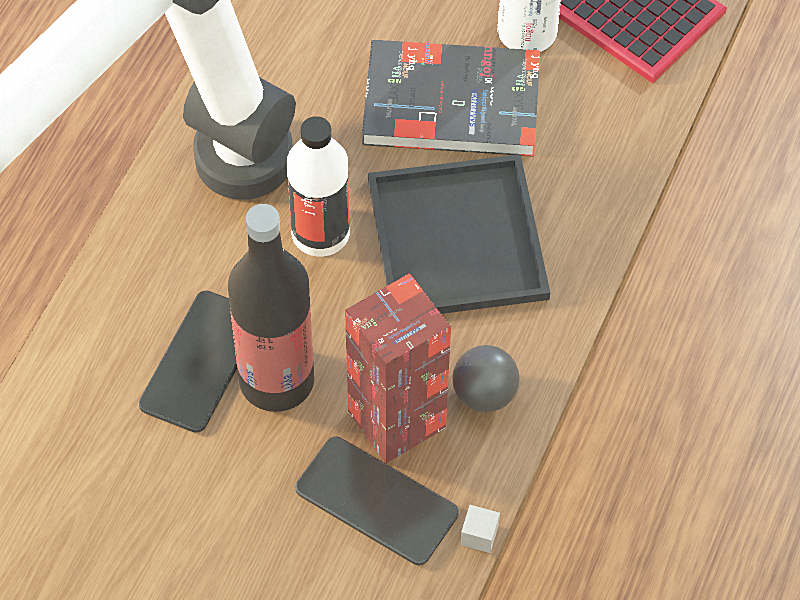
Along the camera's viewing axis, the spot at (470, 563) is 7.1 feet out.
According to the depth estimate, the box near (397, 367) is 6.7 feet from the camera.
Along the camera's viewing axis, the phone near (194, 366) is 7.4 feet out.
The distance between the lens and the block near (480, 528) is 7.0 feet.
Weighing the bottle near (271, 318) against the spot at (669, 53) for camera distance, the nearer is the bottle near (271, 318).
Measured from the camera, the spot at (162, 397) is 7.3 feet away.
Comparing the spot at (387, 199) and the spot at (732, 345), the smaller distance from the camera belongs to the spot at (387, 199).
